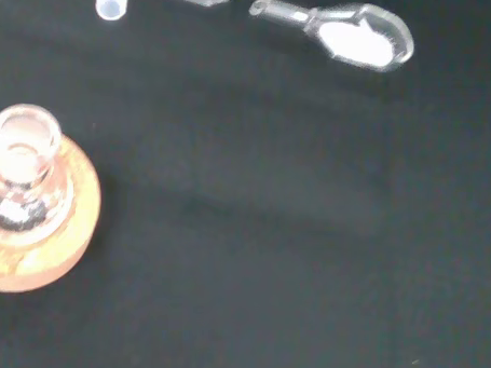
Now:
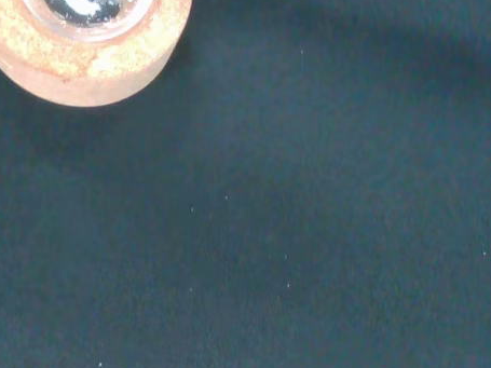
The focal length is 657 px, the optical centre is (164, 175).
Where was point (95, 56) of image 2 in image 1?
[23, 257]
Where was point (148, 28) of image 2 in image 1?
[65, 232]
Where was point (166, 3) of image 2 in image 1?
[79, 212]
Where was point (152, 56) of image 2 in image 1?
[68, 254]
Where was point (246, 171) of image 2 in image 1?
[150, 336]
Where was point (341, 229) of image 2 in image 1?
out of view
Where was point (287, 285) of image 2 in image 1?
out of view
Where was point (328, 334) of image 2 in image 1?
out of view
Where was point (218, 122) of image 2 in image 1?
[127, 297]
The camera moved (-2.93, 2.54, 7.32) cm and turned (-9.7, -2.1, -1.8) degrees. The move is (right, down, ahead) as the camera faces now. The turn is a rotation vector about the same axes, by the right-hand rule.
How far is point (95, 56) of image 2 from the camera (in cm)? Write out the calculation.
Match in image 1: (23, 257)
Lens distortion: small
Without the rotation = (23, 257) rotated by (9.7, 2.1, 1.8) degrees = (48, 141)
Parallax in y = 141 - 56 = 85 px
Pixels from centre = 141 - 175 = -34 px
Depth = (focal length * move down - pixels from centre * move ahead) / parallax = (657 * 2.54 - (-34) * 7.32) / 85 = (1668.78 - (-248.88)) / 85 = 1917.66 / 85 = 22.6 cm
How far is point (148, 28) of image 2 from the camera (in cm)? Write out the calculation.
Match in image 1: (65, 232)
Lens distortion: small
Without the rotation = (65, 232) rotated by (9.7, 2.1, 1.8) degrees = (90, 118)
Parallax in y = 118 - 28 = 90 px
Pixels from centre = 118 - 175 = -57 px
Depth = (focal length * move down - pixels from centre * move ahead) / parallax = (657 * 2.54 - (-57) * 7.32) / 90 = (1668.78 - (-417.24)) / 90 = 2086.02 / 90 = 23.2 cm
